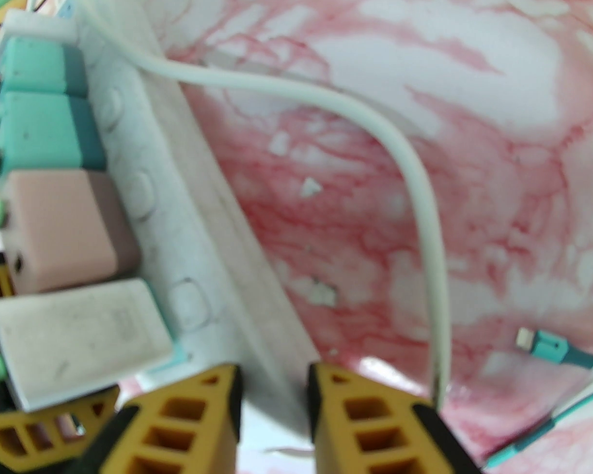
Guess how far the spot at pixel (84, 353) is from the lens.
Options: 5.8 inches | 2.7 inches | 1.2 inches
2.7 inches
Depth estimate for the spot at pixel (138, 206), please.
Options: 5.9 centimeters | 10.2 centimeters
10.2 centimeters
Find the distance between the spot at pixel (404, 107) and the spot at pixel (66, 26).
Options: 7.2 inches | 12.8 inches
7.2 inches
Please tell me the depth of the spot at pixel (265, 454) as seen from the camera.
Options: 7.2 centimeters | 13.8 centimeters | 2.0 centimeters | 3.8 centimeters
13.8 centimeters
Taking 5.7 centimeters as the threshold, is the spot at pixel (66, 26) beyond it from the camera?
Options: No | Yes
Yes
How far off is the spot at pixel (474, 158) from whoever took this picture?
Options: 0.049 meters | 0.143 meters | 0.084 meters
0.084 meters
